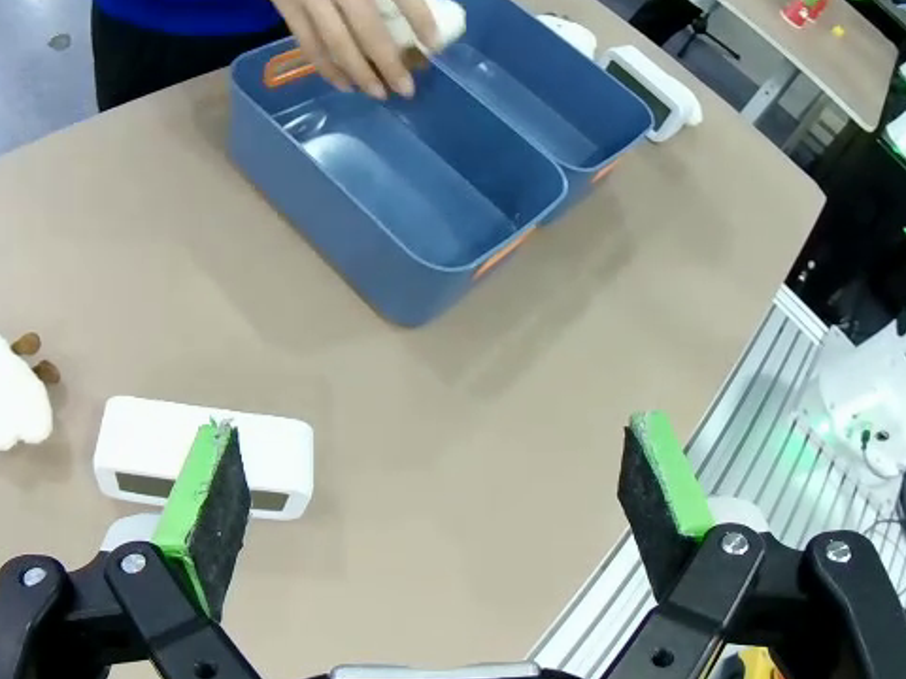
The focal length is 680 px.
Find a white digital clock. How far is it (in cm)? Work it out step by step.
Position in the image: (669, 100)
Edge pixels: (625, 45), (680, 129)
Apparent size = sqrt((680 - 625)^2 + (129 - 45)^2) = 100 px
Physical size ≈ 13.5 cm
Distance from the camera = focal length * physical size / apparent size = 680 * 13.5 / 100 = 91.8 cm
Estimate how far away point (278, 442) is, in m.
0.40
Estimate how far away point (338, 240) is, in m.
0.55
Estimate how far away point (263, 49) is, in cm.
58.6
